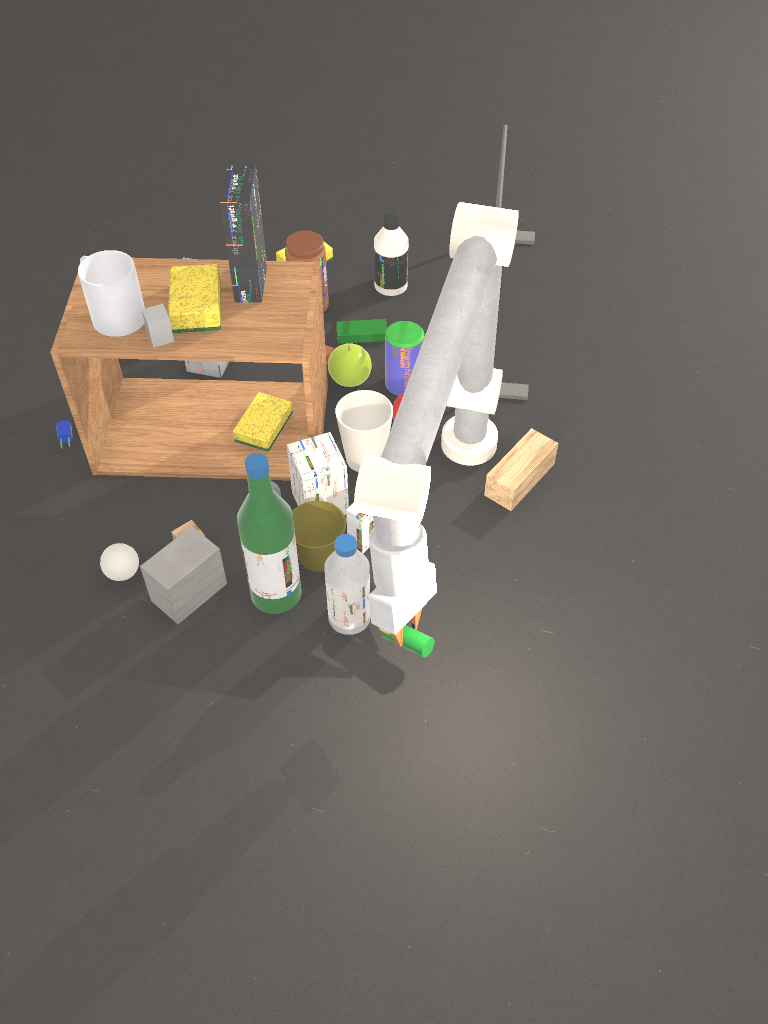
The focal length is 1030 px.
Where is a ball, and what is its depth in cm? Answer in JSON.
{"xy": [119, 562], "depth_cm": 152.8}
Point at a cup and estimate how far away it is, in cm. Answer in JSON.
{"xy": [363, 417], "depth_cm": 169.4}
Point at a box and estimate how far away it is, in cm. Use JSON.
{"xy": [318, 471], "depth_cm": 154.8}
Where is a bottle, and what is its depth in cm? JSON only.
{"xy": [347, 587], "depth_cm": 141.2}
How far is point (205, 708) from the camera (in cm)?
143.6
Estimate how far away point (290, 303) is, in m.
1.548
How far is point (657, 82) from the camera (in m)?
2.446
